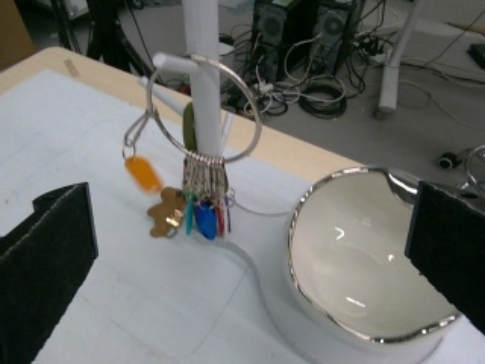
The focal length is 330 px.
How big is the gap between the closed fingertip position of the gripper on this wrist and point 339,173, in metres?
0.171

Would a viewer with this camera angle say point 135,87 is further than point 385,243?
Yes

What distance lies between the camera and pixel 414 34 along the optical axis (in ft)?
6.493

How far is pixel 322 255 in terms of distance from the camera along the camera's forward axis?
303mm

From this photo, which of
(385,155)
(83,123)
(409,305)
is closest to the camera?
(409,305)

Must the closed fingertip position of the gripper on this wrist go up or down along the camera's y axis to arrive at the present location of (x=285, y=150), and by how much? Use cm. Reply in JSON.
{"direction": "up", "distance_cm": 4.8}

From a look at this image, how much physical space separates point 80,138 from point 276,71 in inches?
52.48

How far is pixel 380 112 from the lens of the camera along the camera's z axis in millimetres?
1476

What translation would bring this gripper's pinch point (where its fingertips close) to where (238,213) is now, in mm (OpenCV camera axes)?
(-4, 26, 234)

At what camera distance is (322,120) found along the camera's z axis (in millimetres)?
1474

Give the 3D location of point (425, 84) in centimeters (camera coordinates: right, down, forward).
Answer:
(88.4, -47.6, 167.1)

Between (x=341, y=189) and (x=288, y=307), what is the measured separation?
11.1 cm

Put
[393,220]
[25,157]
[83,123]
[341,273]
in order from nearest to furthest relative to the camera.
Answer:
1. [393,220]
2. [341,273]
3. [25,157]
4. [83,123]

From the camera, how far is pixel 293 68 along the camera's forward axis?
1708 millimetres

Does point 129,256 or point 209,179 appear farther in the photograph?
point 129,256

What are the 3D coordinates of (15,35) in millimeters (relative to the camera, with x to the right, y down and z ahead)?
(-1189, -770, 1623)

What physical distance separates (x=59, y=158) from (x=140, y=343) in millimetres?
256

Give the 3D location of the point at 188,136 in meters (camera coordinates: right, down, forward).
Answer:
(-0.043, -0.037, 0.260)

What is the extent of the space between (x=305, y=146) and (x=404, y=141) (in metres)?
1.112

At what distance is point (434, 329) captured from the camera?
21.1 cm

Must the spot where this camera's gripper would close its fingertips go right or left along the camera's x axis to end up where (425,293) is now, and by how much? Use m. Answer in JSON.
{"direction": "right", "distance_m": 0.133}

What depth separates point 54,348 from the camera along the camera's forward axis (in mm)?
265

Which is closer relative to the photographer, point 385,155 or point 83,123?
point 83,123

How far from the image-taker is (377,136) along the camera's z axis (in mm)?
1424

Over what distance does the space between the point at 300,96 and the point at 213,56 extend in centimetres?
142.3

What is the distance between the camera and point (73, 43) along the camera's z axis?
3.648ft

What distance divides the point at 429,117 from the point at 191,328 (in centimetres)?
155.4
